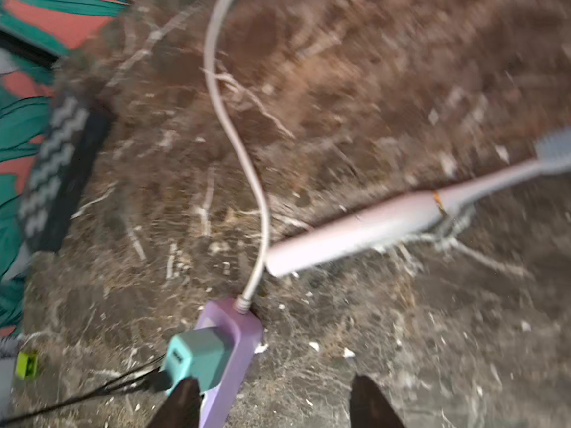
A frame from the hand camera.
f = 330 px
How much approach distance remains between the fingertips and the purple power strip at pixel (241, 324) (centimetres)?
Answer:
14.1 cm ahead.
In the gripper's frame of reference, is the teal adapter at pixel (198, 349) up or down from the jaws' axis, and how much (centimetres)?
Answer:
It's 10.9 cm down in the gripper's frame.
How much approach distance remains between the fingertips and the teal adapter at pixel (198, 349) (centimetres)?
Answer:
10.8 cm ahead.
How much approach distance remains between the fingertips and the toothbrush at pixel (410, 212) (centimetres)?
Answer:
12.8 cm ahead.
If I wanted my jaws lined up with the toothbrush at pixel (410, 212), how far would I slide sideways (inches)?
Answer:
From here, 3.5 in right.
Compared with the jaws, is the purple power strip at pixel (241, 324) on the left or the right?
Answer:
Left, that's it.
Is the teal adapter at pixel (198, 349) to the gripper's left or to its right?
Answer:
Hmm, left.
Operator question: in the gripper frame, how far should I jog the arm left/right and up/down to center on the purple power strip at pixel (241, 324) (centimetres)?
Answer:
Shift 2.6 cm left and 11.9 cm down.
